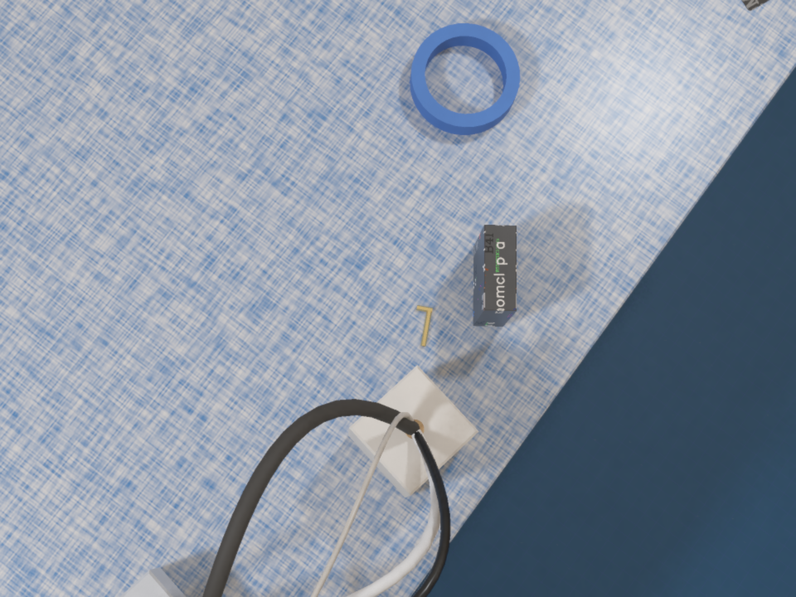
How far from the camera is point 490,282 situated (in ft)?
3.376

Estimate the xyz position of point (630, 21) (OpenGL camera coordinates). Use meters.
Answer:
(0.224, 0.266, -1.169)

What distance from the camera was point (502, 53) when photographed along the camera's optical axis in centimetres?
113.2

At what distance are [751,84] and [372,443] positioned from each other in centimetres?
51.3

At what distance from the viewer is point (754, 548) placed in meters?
1.708

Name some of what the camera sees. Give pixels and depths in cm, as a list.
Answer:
- box (495, 275): 103.0 cm
- hex key (426, 322): 110.2 cm

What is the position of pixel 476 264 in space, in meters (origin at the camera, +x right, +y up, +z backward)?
(0.070, 0.030, -1.093)

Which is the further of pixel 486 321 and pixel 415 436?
pixel 486 321

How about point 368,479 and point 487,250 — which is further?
point 487,250

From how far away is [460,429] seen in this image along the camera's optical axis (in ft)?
3.273

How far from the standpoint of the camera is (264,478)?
2.668 feet

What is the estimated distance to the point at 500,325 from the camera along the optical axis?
110.2 centimetres

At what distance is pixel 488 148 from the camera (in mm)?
1139

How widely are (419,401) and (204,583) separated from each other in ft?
0.831

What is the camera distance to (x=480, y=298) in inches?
41.46

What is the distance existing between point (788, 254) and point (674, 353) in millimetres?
229

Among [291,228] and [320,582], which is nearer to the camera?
[320,582]

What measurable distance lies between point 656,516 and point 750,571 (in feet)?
0.496
